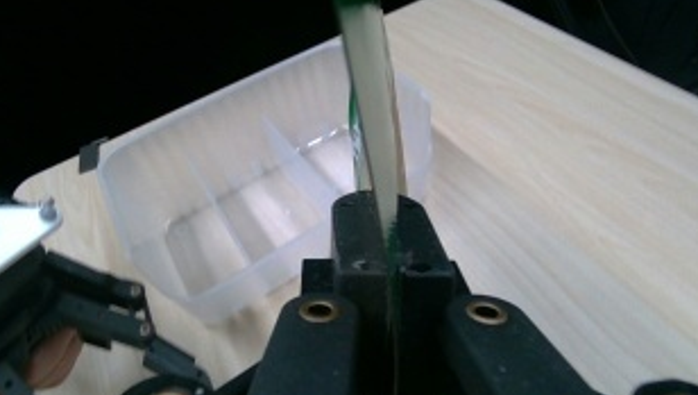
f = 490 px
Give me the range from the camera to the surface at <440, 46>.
The distance from the camera to the surface at <440, 46> is 0.568 m.
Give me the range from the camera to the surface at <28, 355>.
The distance from the camera to the surface at <28, 355> is 0.236 m.
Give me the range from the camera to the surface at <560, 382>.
The distance from the camera to the surface at <560, 382> is 0.057 m.
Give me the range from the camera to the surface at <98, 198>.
The distance from the camera to the surface at <98, 198> is 0.481 m.
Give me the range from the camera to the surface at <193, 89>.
The distance from the camera to the surface at <193, 89> is 1.079 m.
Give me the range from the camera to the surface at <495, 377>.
The distance from the camera to the surface at <495, 377> is 0.058 m.
